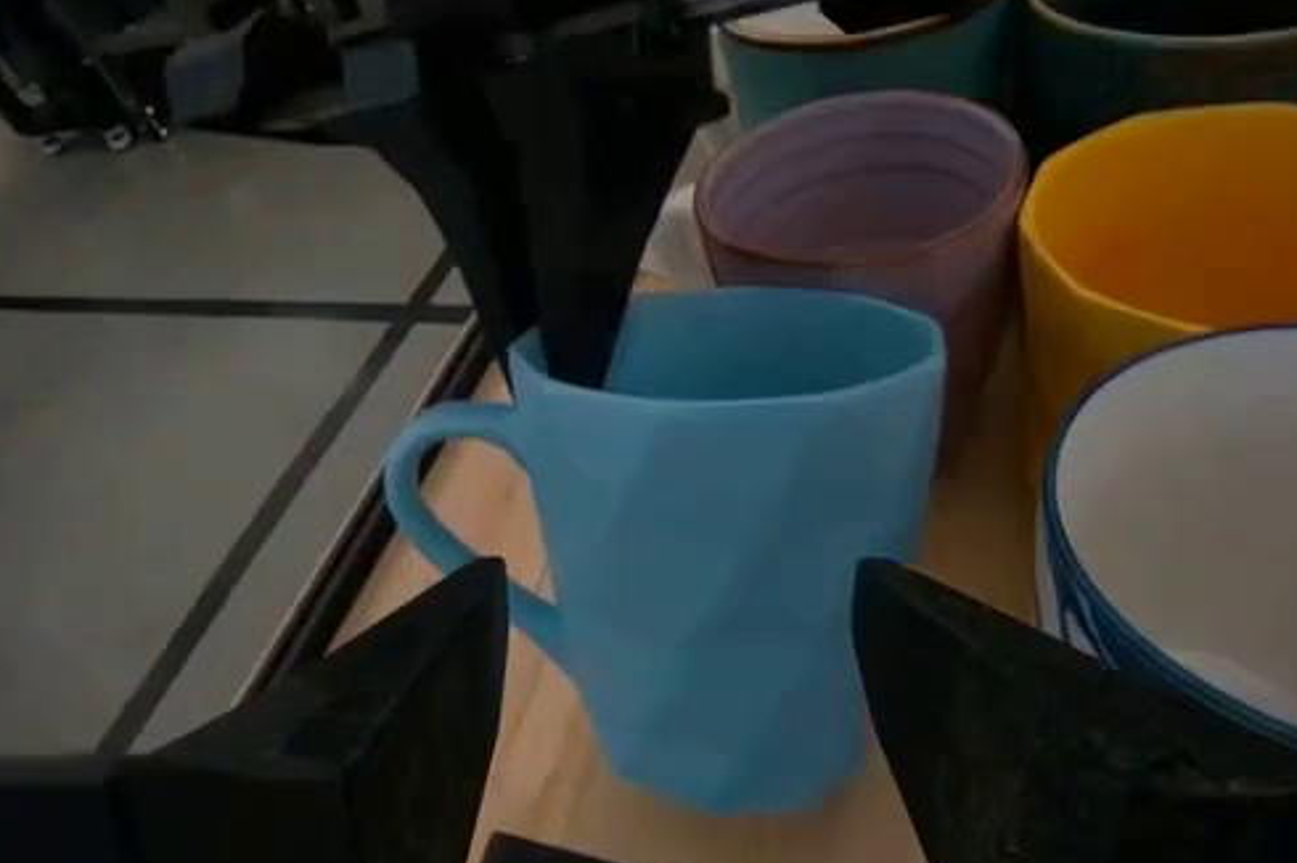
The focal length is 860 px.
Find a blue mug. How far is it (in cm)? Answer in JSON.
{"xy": [726, 472], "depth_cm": 14.7}
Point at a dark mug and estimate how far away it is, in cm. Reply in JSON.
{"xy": [1150, 38], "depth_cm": 21.4}
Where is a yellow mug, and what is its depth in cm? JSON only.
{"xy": [1250, 213], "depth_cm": 22.1}
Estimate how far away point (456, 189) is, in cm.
17.8
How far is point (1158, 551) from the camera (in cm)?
16.1
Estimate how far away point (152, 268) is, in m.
2.78
